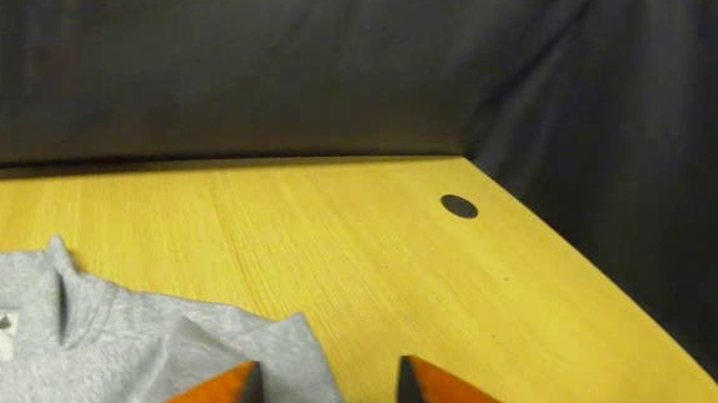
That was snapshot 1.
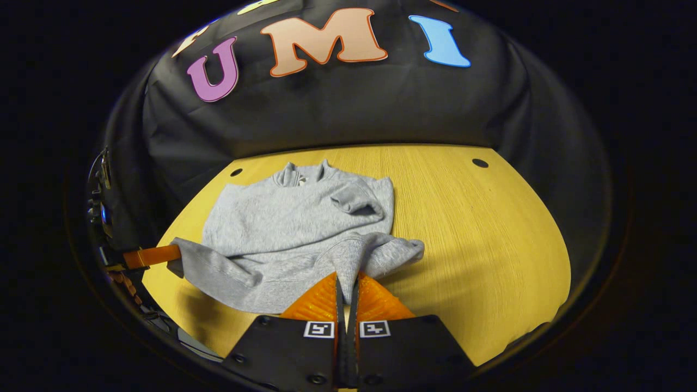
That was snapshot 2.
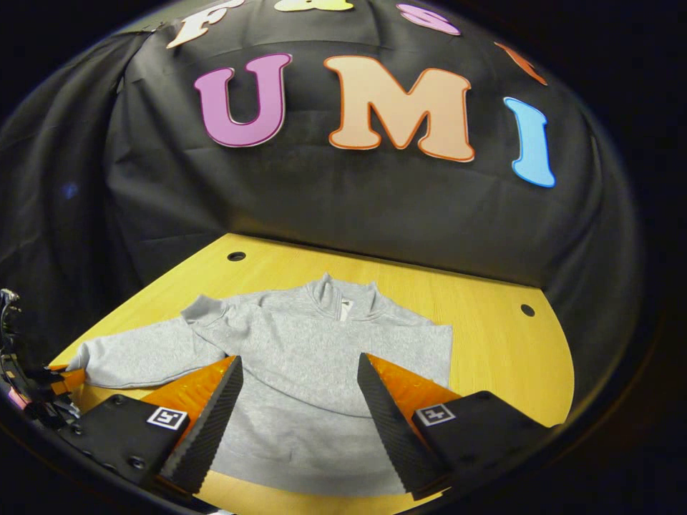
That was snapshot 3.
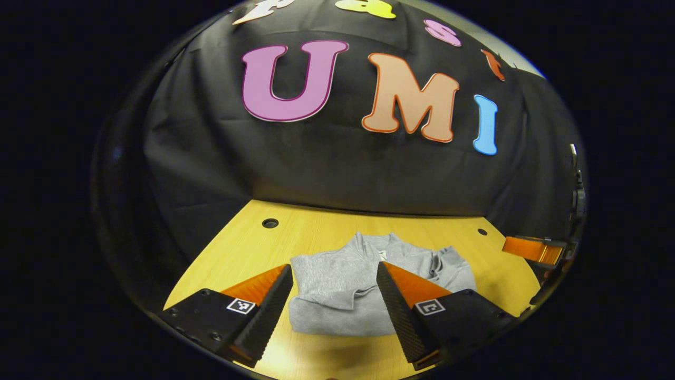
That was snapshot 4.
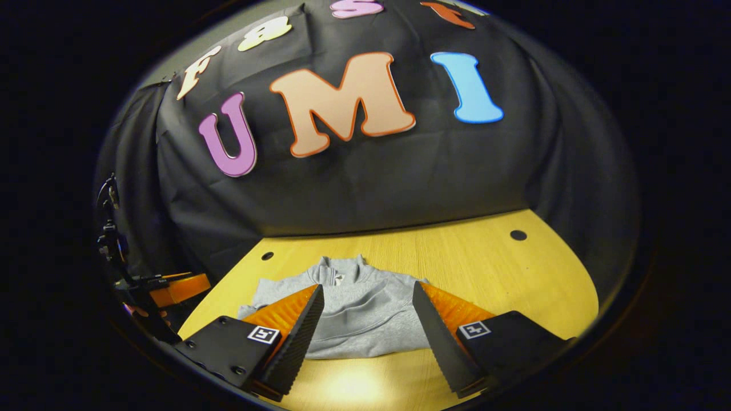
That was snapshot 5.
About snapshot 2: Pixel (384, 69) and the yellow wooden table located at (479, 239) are 55.5 cm apart.
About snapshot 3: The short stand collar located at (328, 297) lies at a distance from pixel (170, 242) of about 58.7 cm.
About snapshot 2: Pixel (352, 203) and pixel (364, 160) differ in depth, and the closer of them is pixel (352, 203).
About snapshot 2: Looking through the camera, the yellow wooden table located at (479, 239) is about 23.5 cm away.
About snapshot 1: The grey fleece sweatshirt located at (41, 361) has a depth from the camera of 16.4 cm.
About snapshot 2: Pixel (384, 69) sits 37.7 cm from the camera.
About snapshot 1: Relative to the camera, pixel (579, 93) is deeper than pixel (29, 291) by 34.4 cm.
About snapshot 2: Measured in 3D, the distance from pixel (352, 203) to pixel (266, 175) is 35.4 cm.
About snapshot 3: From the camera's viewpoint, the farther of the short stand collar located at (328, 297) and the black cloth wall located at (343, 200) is the black cloth wall.
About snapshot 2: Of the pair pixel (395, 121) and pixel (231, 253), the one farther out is pixel (395, 121).
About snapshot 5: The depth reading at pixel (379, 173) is 52.6 cm.
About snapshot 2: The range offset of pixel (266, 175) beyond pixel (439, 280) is 29.8 cm.
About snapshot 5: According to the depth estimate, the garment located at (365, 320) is 27.7 cm from the camera.
